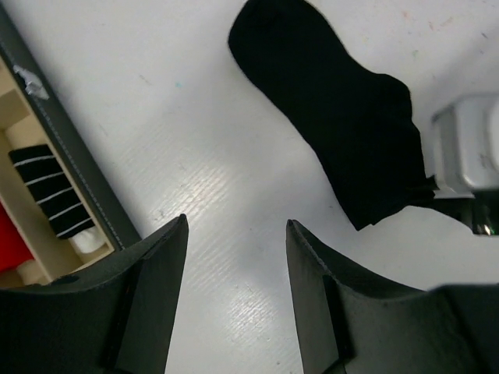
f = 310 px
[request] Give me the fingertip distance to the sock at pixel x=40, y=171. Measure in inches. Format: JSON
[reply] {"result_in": 7.9}
